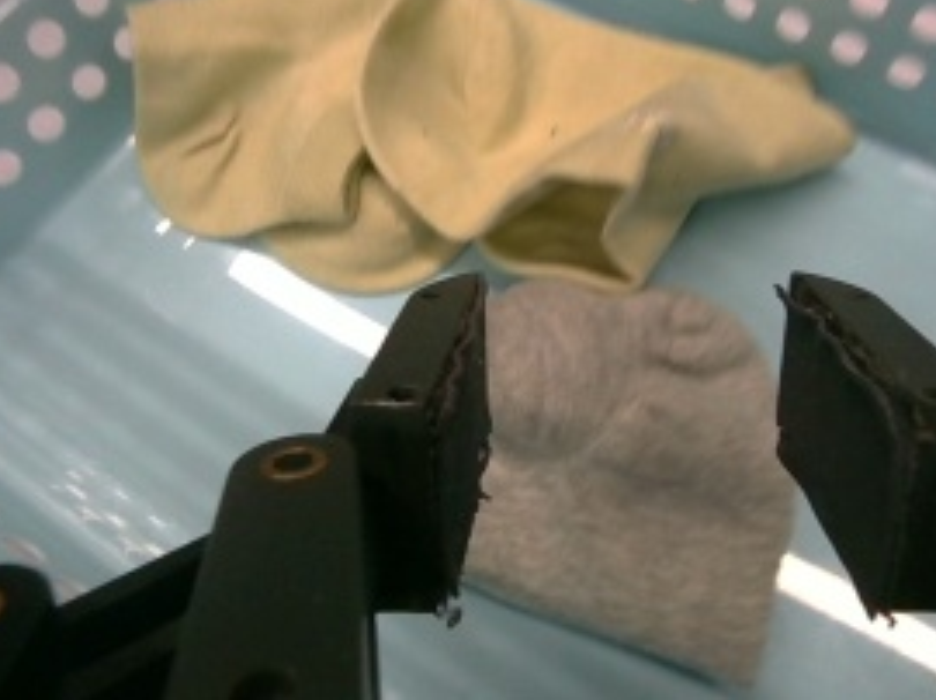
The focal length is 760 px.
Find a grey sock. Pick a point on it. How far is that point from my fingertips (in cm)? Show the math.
Where the fingertips would meet: pixel (632, 328), depth ~ 11.2 cm
Grey sock: pixel (632, 518), depth ~ 15.5 cm
Ahead = object depth - fingertip depth = 15.5 - 11.2 = 4.3 cm
Right of the fingertips ~ 0.3 cm
Down from the fingertips ~ 4.2 cm
Straight-line distance = sqrt(ahead**2 + right**2 + down**2) = sqrt(4.3**2 + 0.3**2 + 4.2**2) = 6.0 cm
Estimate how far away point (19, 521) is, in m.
0.159
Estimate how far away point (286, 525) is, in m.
0.060
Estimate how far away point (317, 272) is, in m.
0.187
